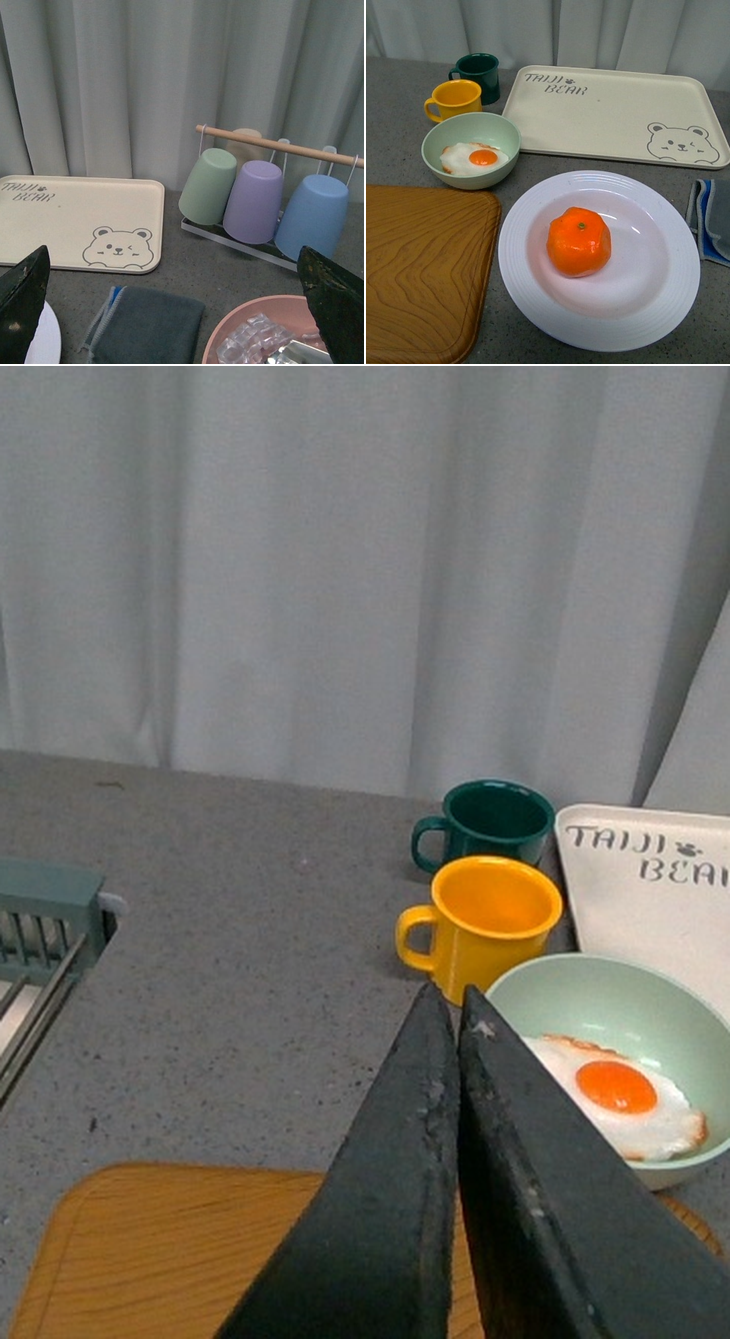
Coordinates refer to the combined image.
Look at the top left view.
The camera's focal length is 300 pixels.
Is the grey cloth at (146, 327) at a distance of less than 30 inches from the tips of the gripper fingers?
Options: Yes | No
Yes
